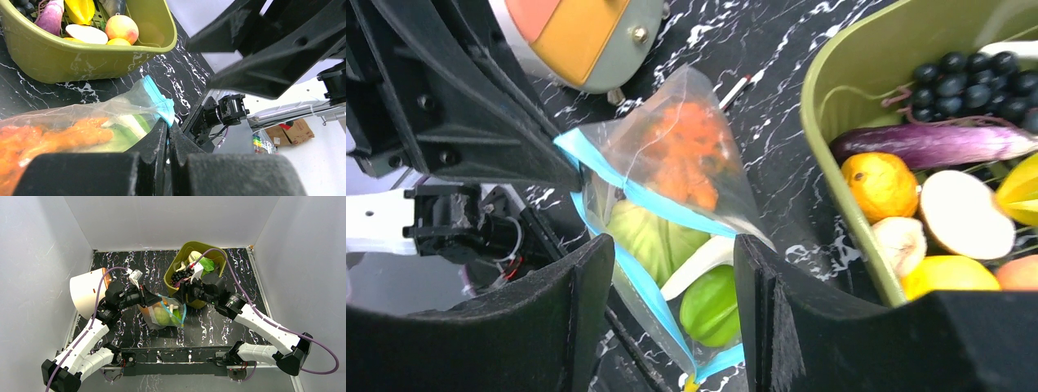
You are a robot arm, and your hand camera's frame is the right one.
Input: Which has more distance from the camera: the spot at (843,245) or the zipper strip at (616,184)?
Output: The spot at (843,245).
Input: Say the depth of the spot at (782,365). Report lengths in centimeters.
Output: 7.8 centimeters.
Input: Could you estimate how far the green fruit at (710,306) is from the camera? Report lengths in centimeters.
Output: 26.7 centimeters.
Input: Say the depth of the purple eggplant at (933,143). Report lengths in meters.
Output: 0.306 meters.
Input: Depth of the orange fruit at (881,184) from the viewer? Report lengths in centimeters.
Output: 27.5 centimeters.
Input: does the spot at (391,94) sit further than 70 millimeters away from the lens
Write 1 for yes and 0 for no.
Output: 1
